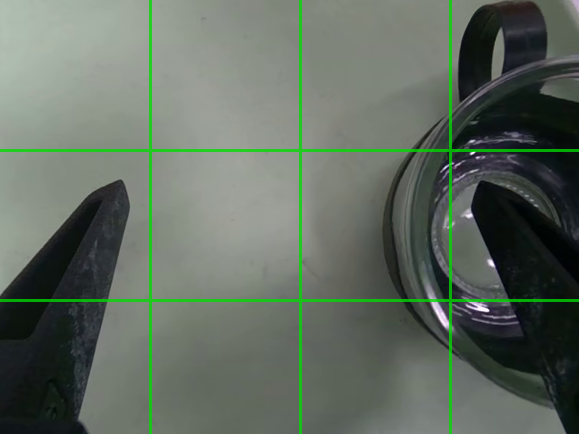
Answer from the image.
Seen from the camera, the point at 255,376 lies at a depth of 5.8 in.
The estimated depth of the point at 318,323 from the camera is 5.9 in.
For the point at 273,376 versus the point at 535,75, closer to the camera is the point at 535,75.
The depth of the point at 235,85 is 6.2 in.
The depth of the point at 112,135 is 6.1 in.
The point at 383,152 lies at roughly 6.1 in from the camera.
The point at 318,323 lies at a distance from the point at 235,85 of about 3.3 in.
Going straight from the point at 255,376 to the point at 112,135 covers 3.7 in.
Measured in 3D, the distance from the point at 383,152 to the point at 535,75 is 2.2 in.
